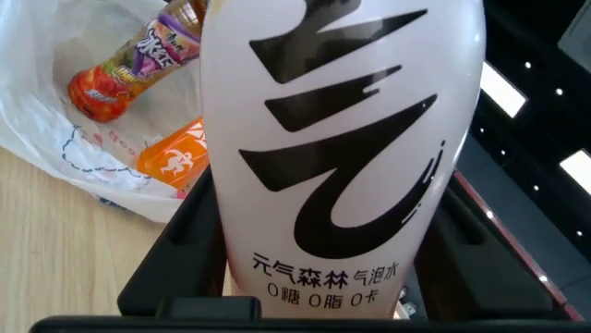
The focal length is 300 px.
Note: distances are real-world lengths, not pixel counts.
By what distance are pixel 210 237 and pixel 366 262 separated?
0.042 meters

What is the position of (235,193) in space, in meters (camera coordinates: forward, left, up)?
(0.073, 0.014, -0.006)

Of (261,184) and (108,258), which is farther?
(108,258)

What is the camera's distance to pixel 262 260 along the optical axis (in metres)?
0.079

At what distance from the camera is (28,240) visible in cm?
22.8

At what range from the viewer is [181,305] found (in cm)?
6.1

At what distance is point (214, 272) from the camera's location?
8.1 cm

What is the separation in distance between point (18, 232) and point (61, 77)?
22.3 cm

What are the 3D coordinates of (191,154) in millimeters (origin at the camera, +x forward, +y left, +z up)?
(364, 124, 16)

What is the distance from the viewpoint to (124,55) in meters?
0.357

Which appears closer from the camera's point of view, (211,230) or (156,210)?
(211,230)

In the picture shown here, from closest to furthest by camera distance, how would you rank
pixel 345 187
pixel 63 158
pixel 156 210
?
pixel 345 187 < pixel 63 158 < pixel 156 210

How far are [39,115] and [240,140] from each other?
1.079ft

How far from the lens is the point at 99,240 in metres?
0.282

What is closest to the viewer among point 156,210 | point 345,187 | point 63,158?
point 345,187

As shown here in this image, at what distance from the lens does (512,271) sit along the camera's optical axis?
0.234ft

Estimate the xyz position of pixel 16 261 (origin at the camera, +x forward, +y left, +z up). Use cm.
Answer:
(21.3, 19.7, -6.7)

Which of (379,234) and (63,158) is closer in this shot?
(379,234)

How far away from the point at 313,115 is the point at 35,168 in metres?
0.316

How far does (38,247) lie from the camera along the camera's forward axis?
231 mm

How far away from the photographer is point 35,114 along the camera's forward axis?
11.27 inches

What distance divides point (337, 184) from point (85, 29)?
1.451ft

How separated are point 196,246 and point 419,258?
6.8 cm
